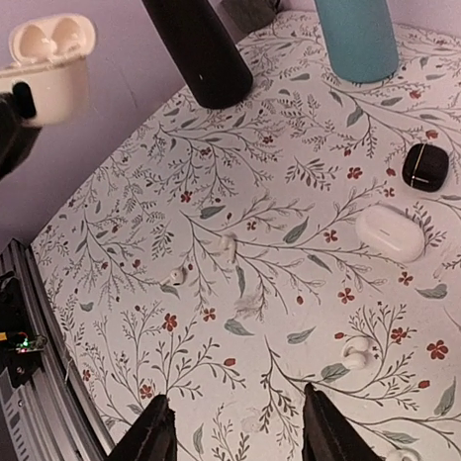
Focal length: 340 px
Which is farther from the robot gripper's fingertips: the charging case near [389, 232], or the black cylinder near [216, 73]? The black cylinder
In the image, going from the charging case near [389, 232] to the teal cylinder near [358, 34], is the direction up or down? Up
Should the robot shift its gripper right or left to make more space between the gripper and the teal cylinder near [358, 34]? Left
